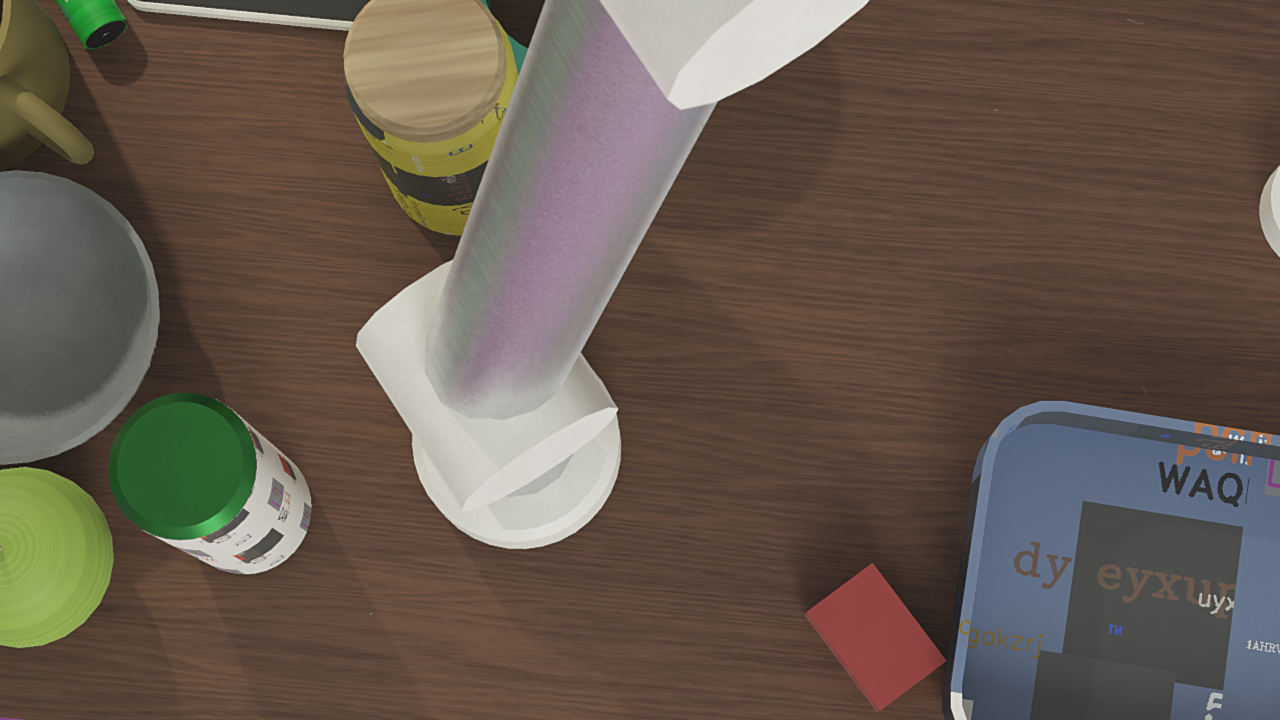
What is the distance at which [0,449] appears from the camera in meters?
0.970

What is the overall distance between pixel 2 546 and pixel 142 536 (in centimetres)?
7.7

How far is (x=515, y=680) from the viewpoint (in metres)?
0.970

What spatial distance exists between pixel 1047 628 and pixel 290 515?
12.00 inches

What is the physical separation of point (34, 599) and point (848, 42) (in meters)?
0.403

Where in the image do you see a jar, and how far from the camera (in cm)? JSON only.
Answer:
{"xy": [430, 100], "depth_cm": 85.8}

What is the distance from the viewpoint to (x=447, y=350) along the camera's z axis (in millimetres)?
760

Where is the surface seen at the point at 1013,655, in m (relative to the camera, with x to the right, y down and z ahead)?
(0.150, 0.118, 0.965)

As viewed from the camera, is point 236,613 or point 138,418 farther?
point 236,613

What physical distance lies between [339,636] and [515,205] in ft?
1.246

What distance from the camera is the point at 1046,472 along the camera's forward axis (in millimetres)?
978

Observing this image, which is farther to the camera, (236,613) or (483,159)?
(236,613)

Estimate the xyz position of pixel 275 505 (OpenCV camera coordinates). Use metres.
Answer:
(-0.137, 0.055, 0.903)

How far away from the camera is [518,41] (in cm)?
101.9

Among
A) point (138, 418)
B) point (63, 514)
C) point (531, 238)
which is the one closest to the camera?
point (531, 238)

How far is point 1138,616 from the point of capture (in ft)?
3.171

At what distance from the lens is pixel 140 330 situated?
3.226ft

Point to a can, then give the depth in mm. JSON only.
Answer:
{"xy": [209, 484], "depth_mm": 852}

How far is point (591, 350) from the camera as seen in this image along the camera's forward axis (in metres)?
0.994
